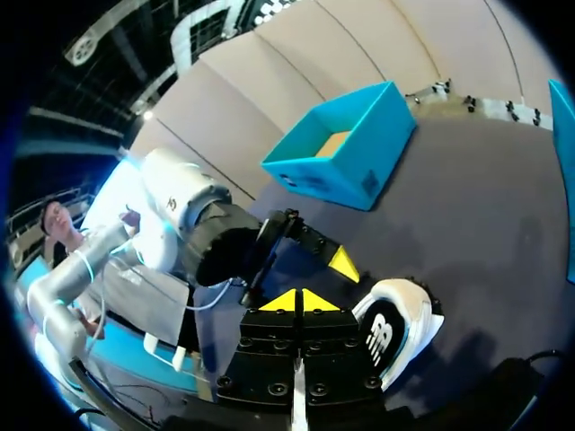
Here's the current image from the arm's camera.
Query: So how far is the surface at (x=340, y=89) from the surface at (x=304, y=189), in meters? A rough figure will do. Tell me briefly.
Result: approx 2.0 m
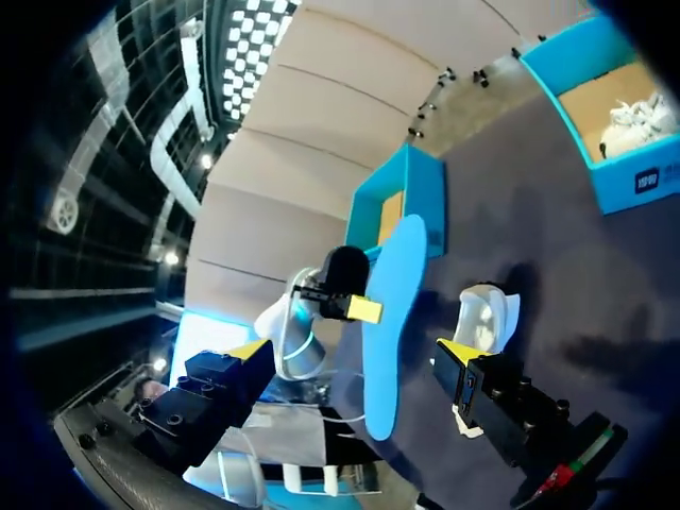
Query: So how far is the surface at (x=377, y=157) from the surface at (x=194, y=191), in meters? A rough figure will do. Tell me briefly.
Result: approx 5.3 m
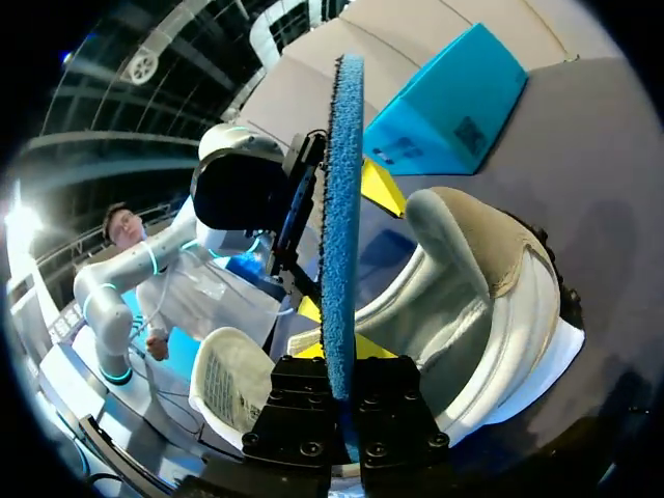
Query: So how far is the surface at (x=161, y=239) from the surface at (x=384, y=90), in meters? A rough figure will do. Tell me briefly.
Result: approx 1.8 m
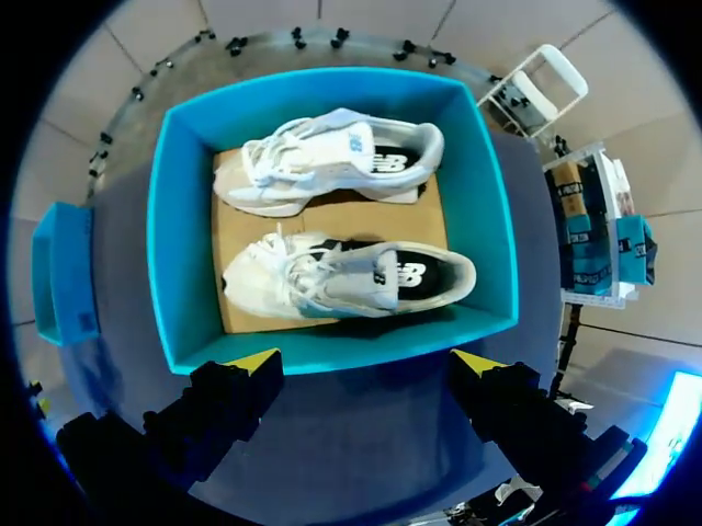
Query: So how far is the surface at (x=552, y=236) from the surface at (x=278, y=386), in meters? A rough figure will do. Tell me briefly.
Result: approx 0.6 m
